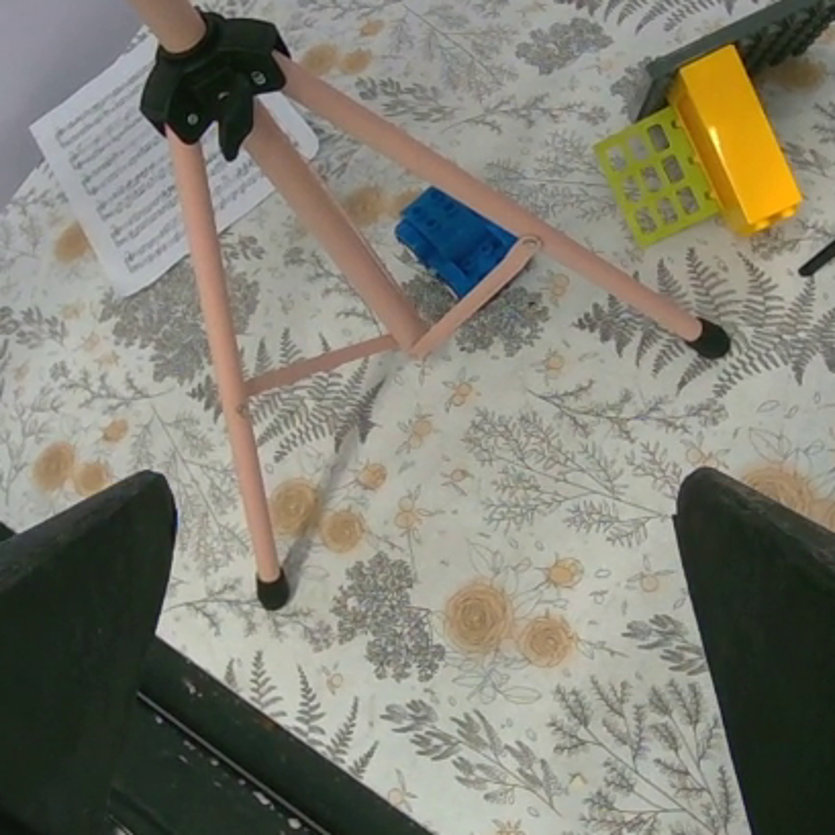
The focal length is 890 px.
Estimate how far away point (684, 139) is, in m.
0.548
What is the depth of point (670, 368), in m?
0.528
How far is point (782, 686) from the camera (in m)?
0.105
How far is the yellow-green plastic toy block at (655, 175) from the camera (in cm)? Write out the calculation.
Actual size ≈ 7.2 cm
Opposite edges: (632, 125), (680, 228)
Apparent size = √((680 − 632)² + (228 − 125)²) = 114 px
Depth = focal length × actual size ÷ apparent size = 890 × 7.2 ÷ 114 = 56.2 cm
